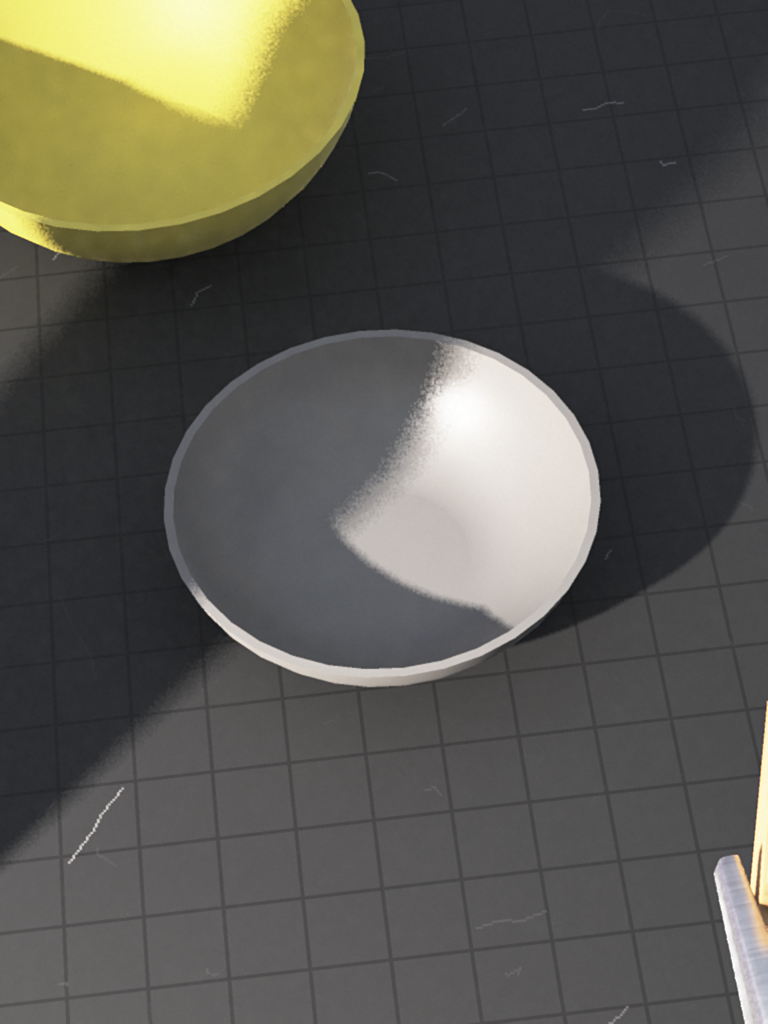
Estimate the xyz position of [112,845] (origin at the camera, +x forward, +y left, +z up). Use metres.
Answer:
(0.840, 0.084, -0.104)

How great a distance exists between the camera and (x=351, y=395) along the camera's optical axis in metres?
0.918

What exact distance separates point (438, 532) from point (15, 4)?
0.910ft

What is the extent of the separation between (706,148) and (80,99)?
238mm

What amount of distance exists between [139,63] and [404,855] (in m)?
0.358

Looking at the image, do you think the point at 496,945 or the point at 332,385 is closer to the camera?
the point at 496,945

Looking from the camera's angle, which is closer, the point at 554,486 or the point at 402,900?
the point at 402,900

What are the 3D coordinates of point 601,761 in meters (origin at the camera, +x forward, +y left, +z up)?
(0.850, -0.068, -0.078)

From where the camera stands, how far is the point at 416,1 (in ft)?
3.491

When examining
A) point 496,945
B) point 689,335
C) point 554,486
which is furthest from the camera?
point 689,335

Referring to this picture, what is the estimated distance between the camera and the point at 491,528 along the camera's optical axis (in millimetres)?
902

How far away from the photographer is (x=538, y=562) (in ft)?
2.891

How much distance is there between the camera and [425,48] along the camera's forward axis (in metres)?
1.048

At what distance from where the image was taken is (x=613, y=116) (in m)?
1.021

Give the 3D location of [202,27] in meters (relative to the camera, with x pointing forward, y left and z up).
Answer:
(1.032, 0.069, 0.185)

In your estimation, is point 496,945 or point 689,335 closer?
point 496,945

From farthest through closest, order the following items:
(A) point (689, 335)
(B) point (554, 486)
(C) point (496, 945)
(A) point (689, 335) → (B) point (554, 486) → (C) point (496, 945)

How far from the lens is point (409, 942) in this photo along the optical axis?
2.674ft

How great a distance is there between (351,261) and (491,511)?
0.422 feet

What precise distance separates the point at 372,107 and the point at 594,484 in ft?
0.752

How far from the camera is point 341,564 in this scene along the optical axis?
2.939 feet

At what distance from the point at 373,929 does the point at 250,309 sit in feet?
0.836

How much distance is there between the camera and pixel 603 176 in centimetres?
100.3
